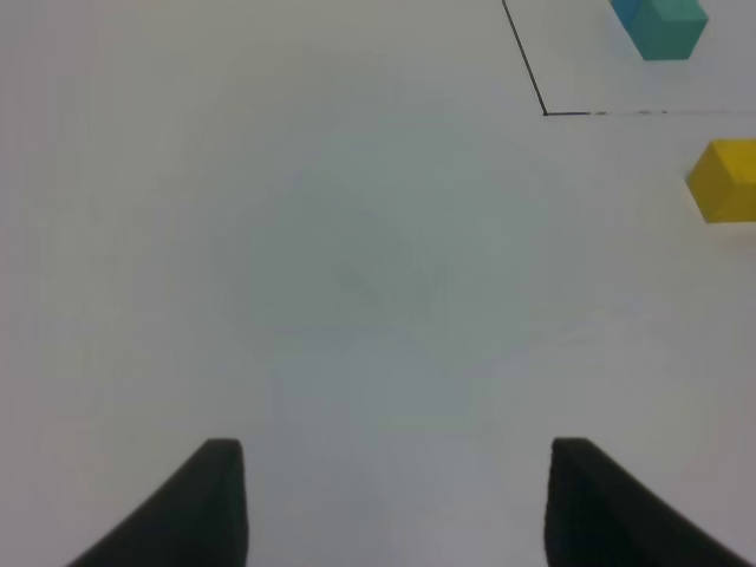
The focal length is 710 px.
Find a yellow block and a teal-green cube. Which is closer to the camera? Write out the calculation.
Yellow block: at (723, 177), depth ≈ 47.1 cm
Teal-green cube: at (665, 30), depth ≈ 57.0 cm
Compare the depths: 47.1 < 57.0
Answer: yellow block
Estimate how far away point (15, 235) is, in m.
0.439
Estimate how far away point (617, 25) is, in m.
0.620
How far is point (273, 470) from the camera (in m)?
0.356
